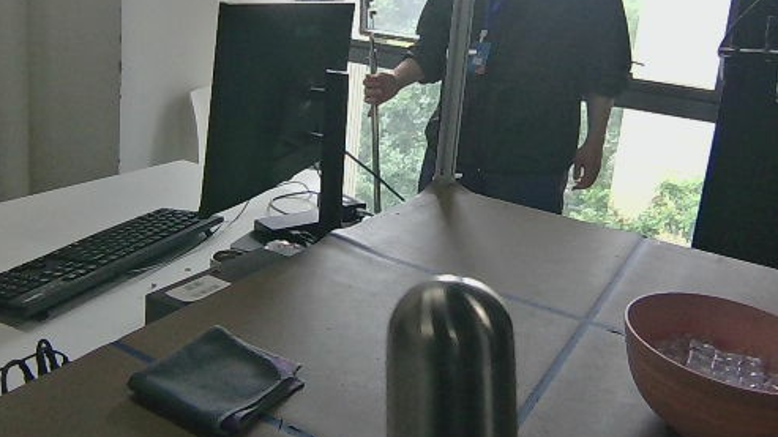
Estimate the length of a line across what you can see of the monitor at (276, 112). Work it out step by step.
Real size ≈ 31.1 cm
Endpoints: (272, 187), (283, 2)
Size in pixels = √((283 − 272)² + (187 − 2)²) = 185 px
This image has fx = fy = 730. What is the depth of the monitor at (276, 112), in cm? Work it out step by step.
Depth = focal length × real size / size in pixels = 730 × 31.1 / 185 = 122.7 cm
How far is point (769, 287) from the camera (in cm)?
111.9
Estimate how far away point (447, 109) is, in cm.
141.0
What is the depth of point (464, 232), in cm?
122.6
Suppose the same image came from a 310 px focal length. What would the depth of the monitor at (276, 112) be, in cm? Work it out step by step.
Depth = focal length × real size / size in pixels = 310 × 31.1 / 185 = 52.1 cm
